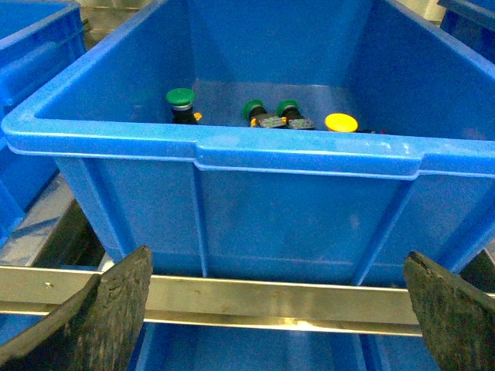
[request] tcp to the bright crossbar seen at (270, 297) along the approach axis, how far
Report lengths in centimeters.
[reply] 10.4
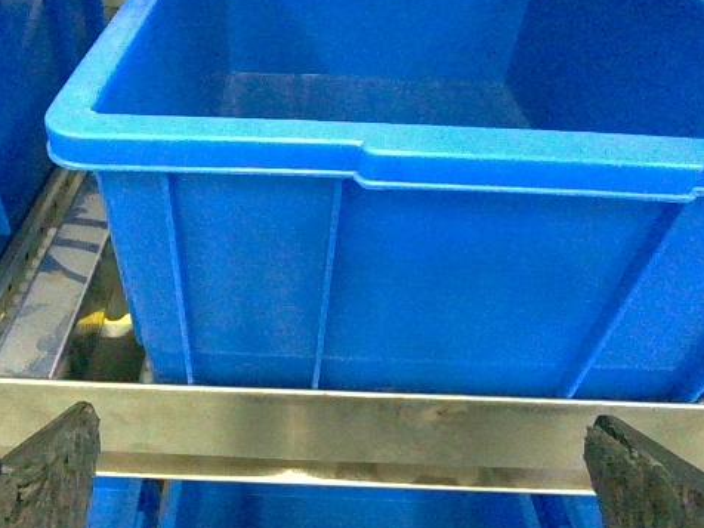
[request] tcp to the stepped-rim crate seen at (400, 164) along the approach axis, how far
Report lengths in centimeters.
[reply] 11.5
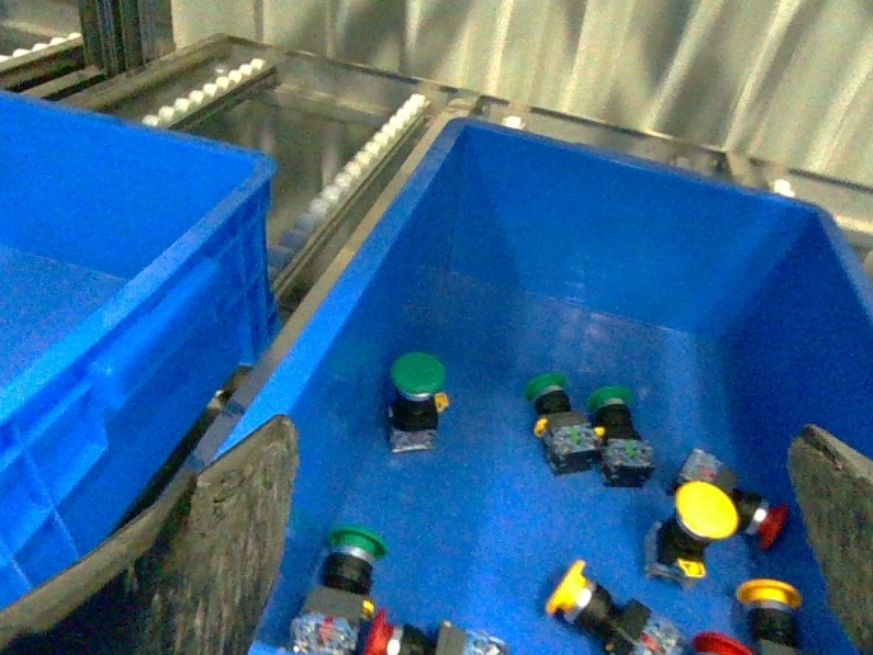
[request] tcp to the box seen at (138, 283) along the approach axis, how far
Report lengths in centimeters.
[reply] 21.1
